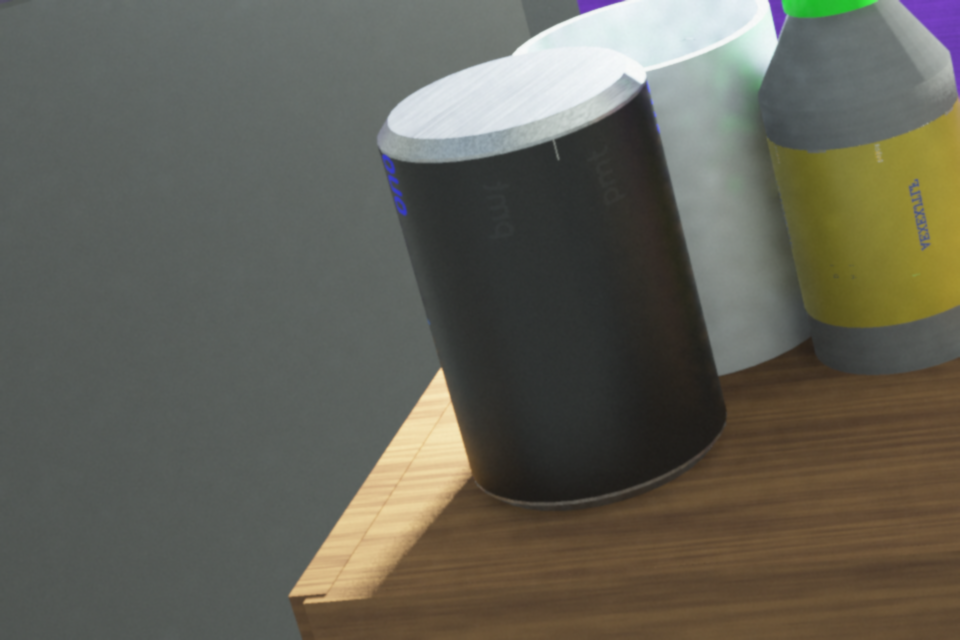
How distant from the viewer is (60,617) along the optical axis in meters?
2.267

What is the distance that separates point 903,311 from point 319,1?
1479 mm

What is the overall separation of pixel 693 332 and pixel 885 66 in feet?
0.292

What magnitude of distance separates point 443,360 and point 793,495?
10.2 cm

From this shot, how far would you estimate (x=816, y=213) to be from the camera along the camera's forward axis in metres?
0.683

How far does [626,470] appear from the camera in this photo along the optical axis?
2.153 ft

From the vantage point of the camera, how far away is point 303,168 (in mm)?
2163

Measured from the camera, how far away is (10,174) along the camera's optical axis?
2.122 metres

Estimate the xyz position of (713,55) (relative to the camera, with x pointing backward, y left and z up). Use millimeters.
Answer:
(-692, -66, 75)

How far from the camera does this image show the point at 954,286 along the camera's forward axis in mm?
686

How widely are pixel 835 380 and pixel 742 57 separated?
96 millimetres

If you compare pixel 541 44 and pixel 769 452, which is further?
pixel 541 44

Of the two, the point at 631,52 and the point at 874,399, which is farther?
the point at 631,52

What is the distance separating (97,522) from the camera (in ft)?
7.355

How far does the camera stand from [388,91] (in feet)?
7.061

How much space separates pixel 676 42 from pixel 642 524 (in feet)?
0.594

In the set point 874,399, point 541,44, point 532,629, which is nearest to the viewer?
point 532,629

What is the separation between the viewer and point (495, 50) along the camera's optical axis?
2.156m

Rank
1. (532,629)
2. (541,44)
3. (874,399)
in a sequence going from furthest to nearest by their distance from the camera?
(541,44) > (874,399) > (532,629)

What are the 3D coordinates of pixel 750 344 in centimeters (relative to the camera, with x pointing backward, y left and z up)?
(-72.1, -8.0, -0.7)

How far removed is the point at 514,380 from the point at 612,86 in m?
0.082

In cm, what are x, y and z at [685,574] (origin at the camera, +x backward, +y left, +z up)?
(-61.8, -5.2, -6.4)
